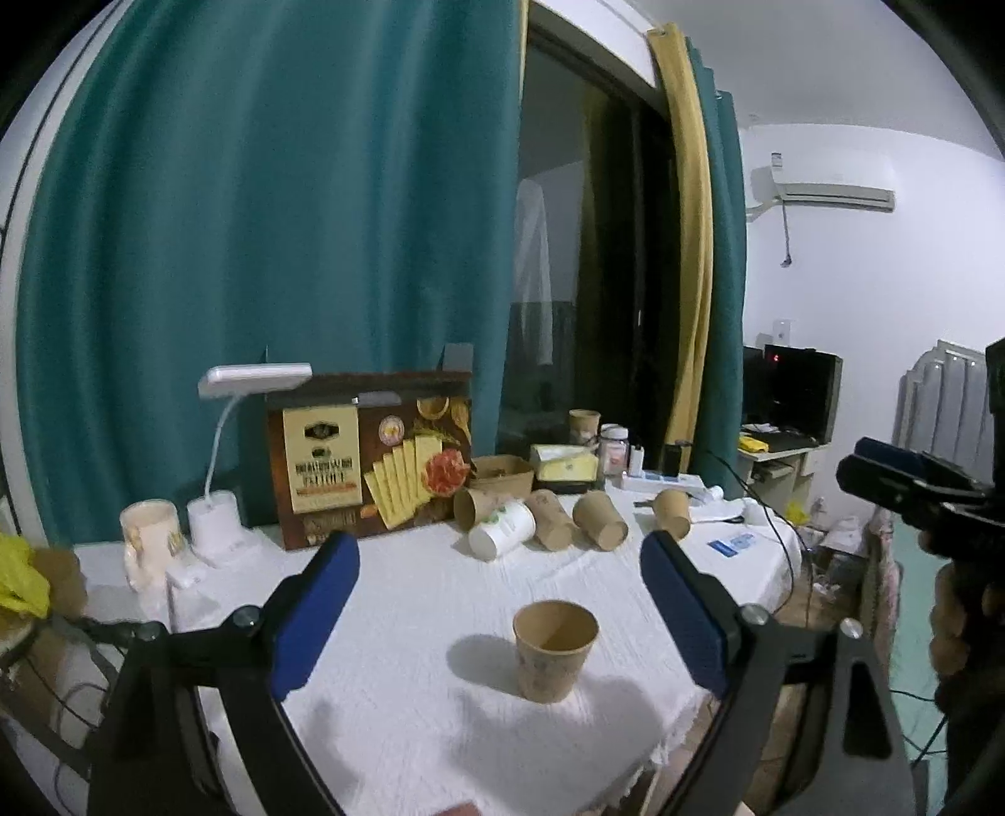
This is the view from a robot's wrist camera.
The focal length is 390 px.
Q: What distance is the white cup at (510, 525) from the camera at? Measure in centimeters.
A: It's about 54.9 cm away.
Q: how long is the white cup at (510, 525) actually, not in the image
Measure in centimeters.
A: It measures roughly 10.6 cm.
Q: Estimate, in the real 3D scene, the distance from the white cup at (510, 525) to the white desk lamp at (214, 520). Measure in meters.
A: Looks like 0.445 m.
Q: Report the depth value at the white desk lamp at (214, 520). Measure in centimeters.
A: Looks like 44.1 cm.
